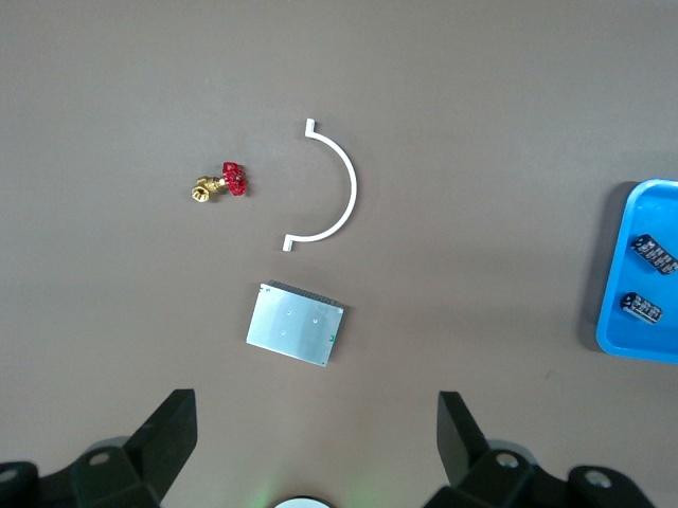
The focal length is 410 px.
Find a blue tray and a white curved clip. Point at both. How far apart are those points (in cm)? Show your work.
Blue tray: pixel (650, 212), depth ~ 59.8 cm
White curved clip: pixel (290, 238), depth ~ 61.9 cm
Gap across the image ~ 53.2 cm
Depth gap = 61.9 - 59.8 = 2.1 cm
Total distance = sqrt(gap across the image**2 + depth gap**2) = sqrt(53.2**2 + 2.1**2) = 53.2 cm
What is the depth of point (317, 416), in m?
0.685
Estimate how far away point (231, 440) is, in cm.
70.1
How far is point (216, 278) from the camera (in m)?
0.659
